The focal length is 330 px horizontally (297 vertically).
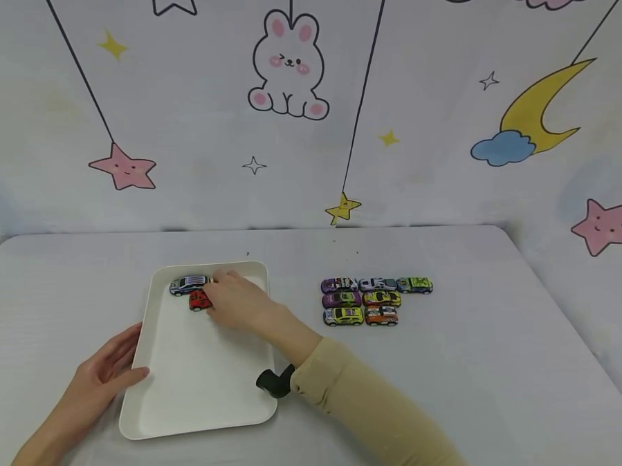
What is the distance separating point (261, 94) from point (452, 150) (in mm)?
335

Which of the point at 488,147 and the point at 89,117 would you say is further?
the point at 488,147

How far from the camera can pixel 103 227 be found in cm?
62.5

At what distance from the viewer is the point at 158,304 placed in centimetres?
51.6

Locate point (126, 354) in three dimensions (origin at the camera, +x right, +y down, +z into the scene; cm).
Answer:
(-25.8, 18.9, 45.0)

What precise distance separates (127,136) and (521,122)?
610 millimetres

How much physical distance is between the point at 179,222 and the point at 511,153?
62.2 cm

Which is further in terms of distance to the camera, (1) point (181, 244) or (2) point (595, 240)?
(1) point (181, 244)

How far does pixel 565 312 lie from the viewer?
0.566 m

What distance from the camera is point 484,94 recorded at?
1.588ft

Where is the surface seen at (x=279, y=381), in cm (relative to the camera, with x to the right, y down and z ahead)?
(-3.9, 20.1, 39.1)

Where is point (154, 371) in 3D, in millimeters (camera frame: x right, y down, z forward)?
(-218, 215, 448)

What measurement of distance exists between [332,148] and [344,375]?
14.93 inches

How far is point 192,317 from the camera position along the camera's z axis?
0.514 m

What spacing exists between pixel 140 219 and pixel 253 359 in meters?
0.363

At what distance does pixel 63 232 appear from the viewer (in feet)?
2.047

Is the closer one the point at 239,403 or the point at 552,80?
the point at 239,403

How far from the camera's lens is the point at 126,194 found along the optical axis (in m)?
0.571

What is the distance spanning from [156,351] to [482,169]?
0.646m

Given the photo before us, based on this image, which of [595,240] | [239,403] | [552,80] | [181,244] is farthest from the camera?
[181,244]

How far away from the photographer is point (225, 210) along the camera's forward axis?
629 millimetres

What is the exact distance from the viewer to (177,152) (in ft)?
1.696

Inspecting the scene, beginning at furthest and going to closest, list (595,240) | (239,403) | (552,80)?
(595,240), (552,80), (239,403)
